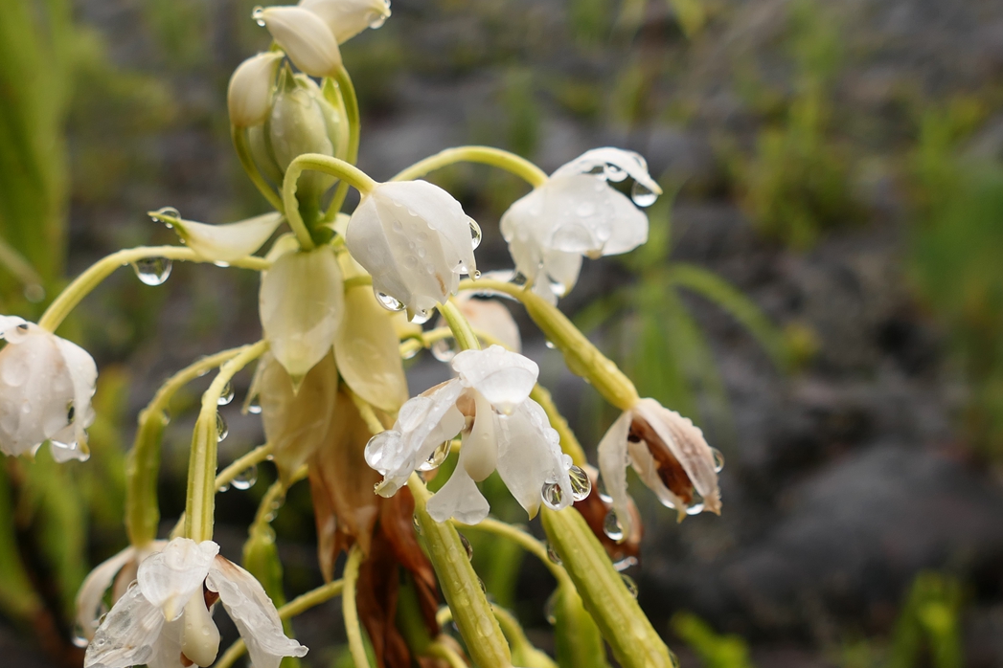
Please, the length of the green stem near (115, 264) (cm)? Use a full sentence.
The longest visible dimension of the green stem near (115, 264) is 3.0 centimetres.
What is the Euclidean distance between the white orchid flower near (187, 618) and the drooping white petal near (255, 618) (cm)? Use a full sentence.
A string stretched from the white orchid flower near (187, 618) to the drooping white petal near (255, 618) would measure 0.8 centimetres.
